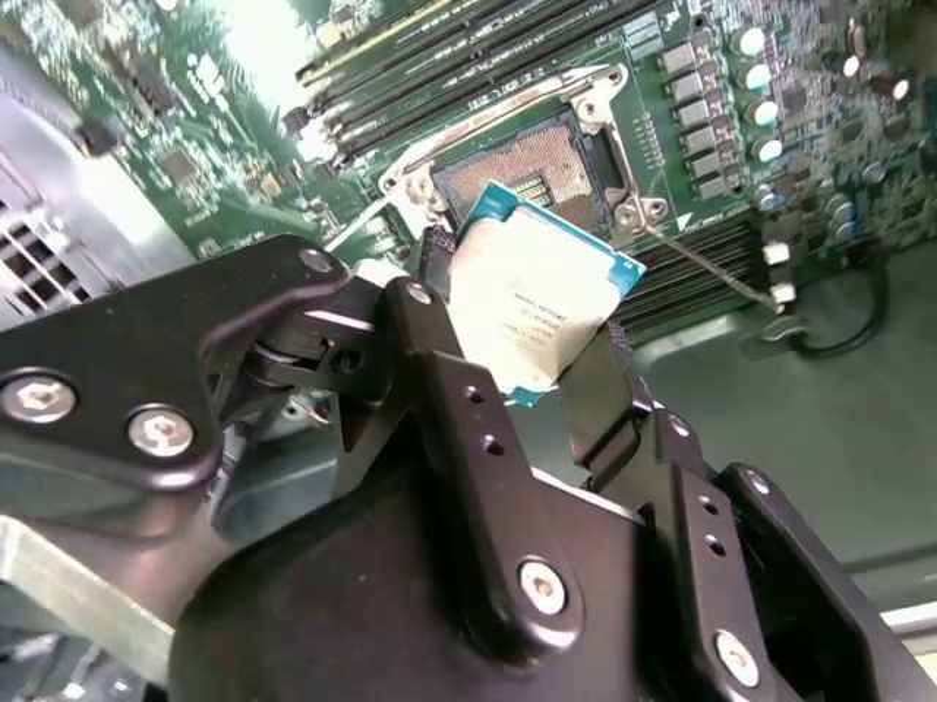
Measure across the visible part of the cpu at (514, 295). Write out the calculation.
True size ≈ 4.2 cm
Opposite edges: (452, 258), (589, 340)
Size in pixels = sqrt((589 - 452)^2 + (340 - 258)^2) = 160 px
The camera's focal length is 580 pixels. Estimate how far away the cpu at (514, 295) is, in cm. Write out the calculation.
Depth = focal length * true size / size in pixels = 580 * 4.2 / 160 = 15.2 cm
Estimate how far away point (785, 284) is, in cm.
23.4
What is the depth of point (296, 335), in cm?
10.1
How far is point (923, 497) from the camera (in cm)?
17.5
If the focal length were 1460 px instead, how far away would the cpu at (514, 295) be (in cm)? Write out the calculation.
Depth = focal length * true size / size in pixels = 1460 * 4.2 / 160 = 38.3 cm
